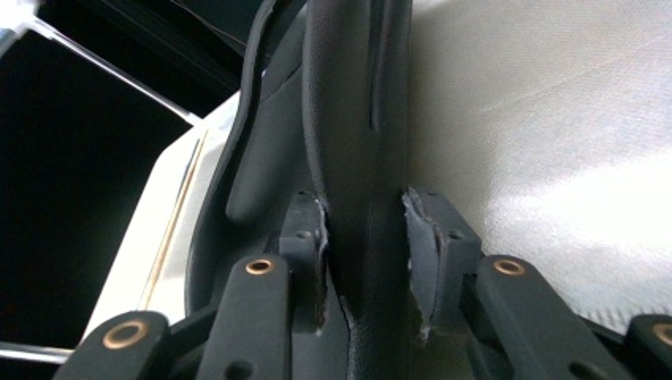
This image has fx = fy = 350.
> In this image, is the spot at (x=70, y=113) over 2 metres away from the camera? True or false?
False
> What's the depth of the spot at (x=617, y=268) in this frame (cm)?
9
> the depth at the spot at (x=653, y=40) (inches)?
4
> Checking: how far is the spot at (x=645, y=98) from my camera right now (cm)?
10
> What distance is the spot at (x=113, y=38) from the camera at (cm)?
132
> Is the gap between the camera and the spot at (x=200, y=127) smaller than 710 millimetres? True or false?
True
